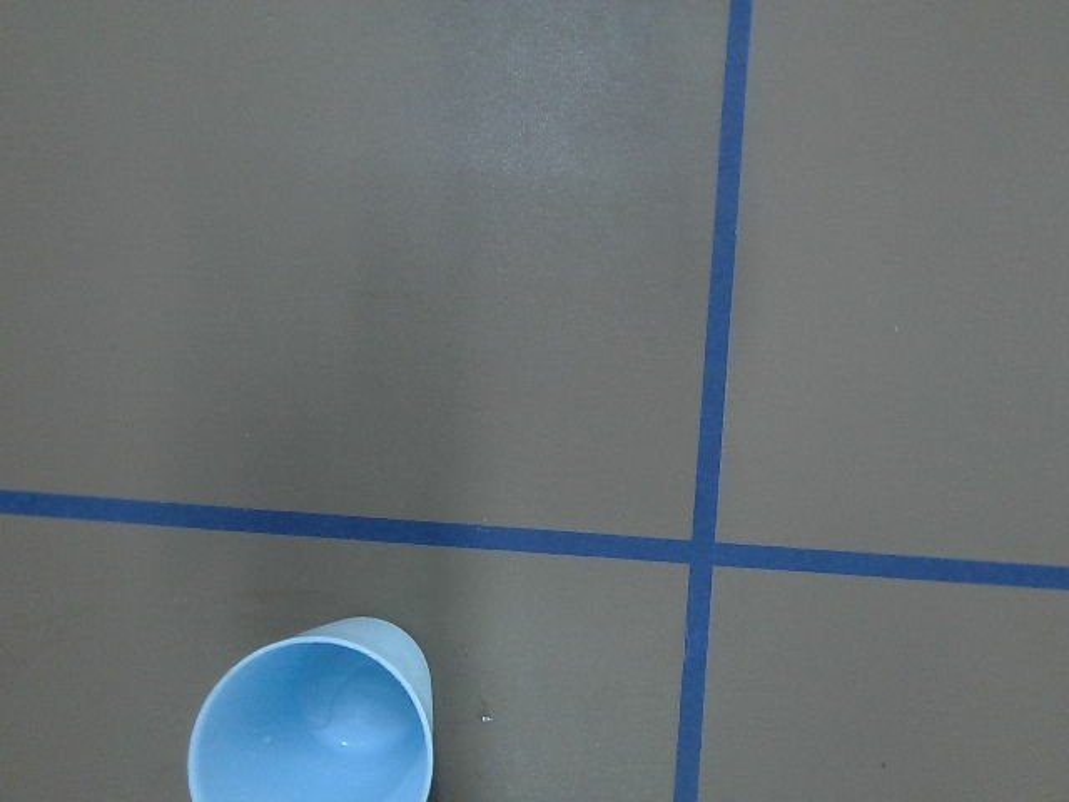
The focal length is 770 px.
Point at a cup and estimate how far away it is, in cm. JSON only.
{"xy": [321, 717], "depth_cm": 32.0}
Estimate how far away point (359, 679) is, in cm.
32.2
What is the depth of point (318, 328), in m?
0.328
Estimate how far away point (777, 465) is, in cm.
33.1
